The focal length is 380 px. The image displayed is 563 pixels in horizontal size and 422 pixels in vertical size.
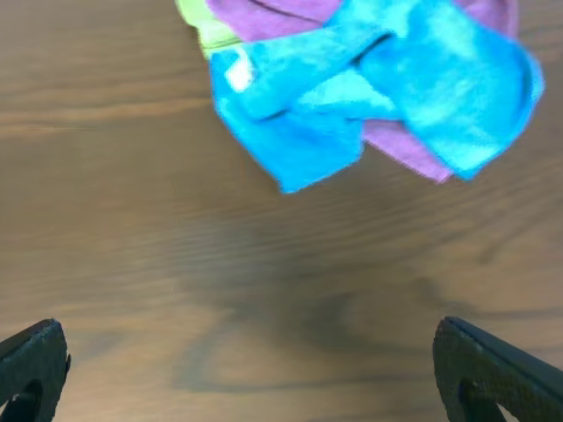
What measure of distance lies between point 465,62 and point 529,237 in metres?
0.155

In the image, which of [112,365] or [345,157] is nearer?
[112,365]

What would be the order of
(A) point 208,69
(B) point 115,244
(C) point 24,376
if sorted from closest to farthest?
(C) point 24,376
(B) point 115,244
(A) point 208,69

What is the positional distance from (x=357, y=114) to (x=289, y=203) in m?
0.089

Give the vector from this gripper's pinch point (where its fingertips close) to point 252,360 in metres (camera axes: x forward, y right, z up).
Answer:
(0.150, -0.009, -0.062)

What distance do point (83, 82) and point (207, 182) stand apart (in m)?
0.160

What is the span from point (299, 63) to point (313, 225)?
0.427ft

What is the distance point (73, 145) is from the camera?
0.303 m

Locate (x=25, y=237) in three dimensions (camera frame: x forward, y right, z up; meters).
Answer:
(0.264, -0.191, -0.020)

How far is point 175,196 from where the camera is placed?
0.955ft

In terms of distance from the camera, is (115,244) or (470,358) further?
(115,244)

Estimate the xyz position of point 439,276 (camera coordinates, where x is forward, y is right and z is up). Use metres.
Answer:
(0.283, 0.111, -0.046)

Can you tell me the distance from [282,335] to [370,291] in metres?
0.069

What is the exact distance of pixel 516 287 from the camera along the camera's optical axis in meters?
0.285

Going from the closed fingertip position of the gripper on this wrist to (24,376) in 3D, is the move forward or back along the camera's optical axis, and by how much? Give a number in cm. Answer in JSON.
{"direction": "back", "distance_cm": 1.9}

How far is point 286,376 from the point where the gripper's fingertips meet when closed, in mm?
164

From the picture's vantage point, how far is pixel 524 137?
34.9 centimetres

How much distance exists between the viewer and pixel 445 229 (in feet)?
0.986

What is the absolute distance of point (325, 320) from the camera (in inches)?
10.26

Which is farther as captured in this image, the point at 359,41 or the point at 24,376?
the point at 359,41

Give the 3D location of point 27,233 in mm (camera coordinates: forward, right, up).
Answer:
(265, -189, -17)

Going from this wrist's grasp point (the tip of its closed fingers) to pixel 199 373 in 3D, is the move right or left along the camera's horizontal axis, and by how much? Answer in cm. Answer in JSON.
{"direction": "left", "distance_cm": 4.2}

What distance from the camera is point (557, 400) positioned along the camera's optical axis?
0.204 feet

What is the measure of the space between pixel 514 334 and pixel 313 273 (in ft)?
0.453

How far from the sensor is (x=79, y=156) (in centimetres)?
29.9

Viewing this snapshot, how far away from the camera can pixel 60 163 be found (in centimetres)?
29.4

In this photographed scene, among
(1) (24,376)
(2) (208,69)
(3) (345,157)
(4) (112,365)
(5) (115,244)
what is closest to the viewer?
(1) (24,376)
